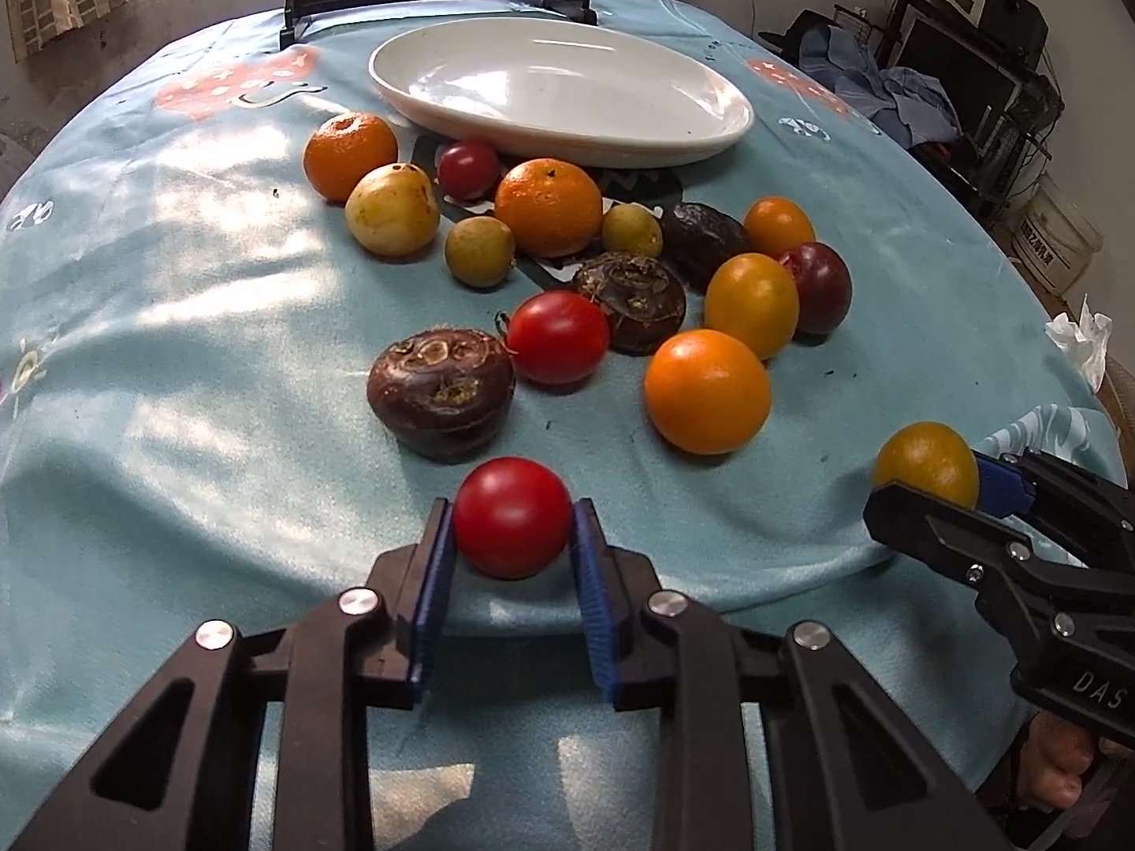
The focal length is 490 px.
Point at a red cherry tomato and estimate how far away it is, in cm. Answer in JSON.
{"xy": [511, 516], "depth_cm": 10.7}
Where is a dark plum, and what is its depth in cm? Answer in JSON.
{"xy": [820, 286], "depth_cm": 16.0}
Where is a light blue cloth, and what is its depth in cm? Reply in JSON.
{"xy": [156, 328], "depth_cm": 16.1}
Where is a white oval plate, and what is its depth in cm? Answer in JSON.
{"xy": [715, 117], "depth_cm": 28.0}
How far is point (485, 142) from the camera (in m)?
0.21
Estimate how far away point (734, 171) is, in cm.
25.4
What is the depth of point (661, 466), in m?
0.14
